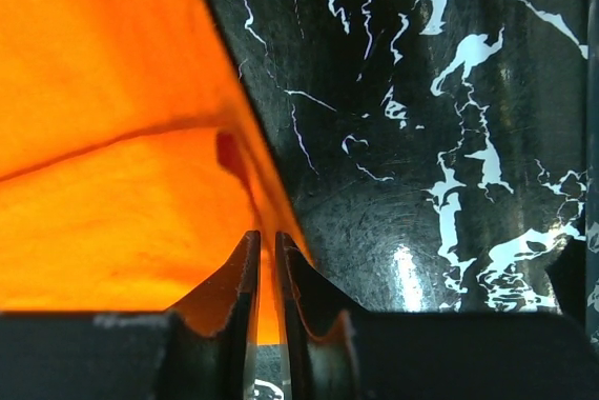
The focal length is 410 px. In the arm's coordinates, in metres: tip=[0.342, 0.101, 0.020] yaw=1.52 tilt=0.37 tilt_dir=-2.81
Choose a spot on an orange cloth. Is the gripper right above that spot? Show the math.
Orange cloth: at (85, 90)
Spot straight below the gripper: (269, 231)
Gap right in the picture: about -0.060 m
Gap up in the picture: about 0.053 m
Picture right, in the arm's axes = (cos(yaw), sin(yaw)) = (cos(1.52), sin(1.52)) = (0.051, 0.999)
Picture up, in the arm's axes = (-sin(yaw), cos(yaw)) = (-0.999, 0.051)
Move = gap right * picture right + gap up * picture up = -0.060 * (0.051, 0.999) + 0.053 * (-0.999, 0.051) = (-0.056, -0.057) m
Target = tip + move = (0.342, 0.101) + (-0.056, -0.057) = (0.286, 0.044) m
Length of the move = sqrt((-0.056)^2 + (-0.057)^2) = 0.080 m
Lined up (within 0.02 m)? 0.080 >= 0.02, so no
